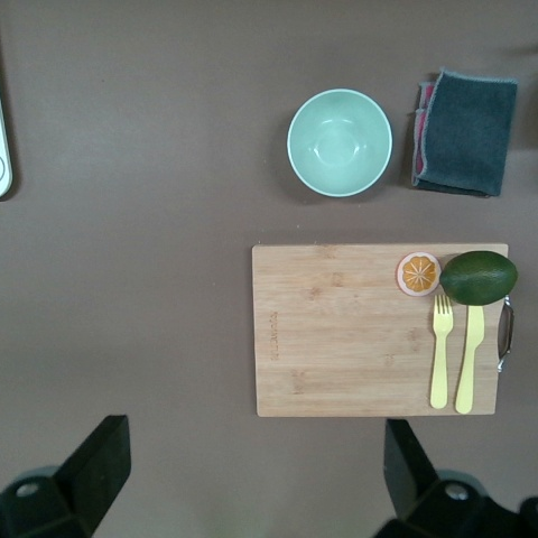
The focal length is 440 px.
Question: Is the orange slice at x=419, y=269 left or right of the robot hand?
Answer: Pretty sure it's right.

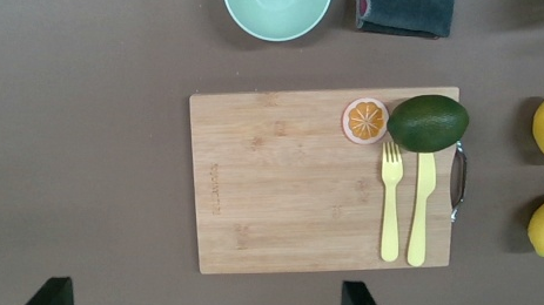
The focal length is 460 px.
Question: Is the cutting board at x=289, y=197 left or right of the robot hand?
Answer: Pretty sure it's right.

